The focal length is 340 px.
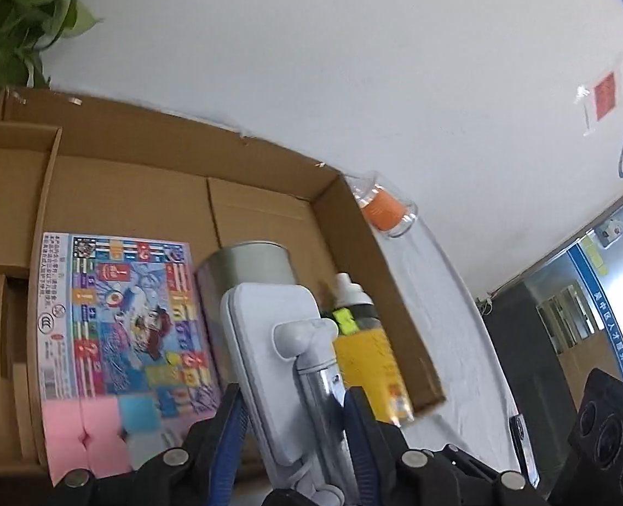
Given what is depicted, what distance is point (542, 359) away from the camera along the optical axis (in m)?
1.965

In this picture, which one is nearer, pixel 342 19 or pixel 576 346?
pixel 342 19

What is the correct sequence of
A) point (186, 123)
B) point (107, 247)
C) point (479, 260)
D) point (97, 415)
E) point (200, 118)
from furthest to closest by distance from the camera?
point (479, 260) > point (200, 118) > point (186, 123) > point (107, 247) > point (97, 415)

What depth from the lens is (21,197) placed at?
185 millimetres

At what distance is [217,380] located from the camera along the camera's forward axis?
22.2cm

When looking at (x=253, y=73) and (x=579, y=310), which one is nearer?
(x=253, y=73)

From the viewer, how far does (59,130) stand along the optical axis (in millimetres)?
219

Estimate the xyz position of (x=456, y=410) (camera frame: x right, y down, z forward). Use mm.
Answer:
(231, 237, 451)

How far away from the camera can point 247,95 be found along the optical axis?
470mm

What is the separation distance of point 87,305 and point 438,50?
624 mm

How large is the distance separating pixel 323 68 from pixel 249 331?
475mm

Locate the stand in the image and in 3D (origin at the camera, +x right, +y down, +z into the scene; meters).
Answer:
[275,363], at (-0.014, 0.042, 0.124)

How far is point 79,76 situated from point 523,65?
81.0cm

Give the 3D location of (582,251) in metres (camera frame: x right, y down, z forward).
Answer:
(1.914, -0.101, 1.817)

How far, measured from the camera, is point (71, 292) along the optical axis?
18.8 centimetres

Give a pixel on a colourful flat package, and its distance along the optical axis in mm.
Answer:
(122, 314), 207 mm

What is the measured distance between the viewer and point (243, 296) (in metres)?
0.133

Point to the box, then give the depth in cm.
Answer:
[128, 144], 32.1 cm

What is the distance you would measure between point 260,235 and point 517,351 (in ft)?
8.093

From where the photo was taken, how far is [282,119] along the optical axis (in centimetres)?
53.5
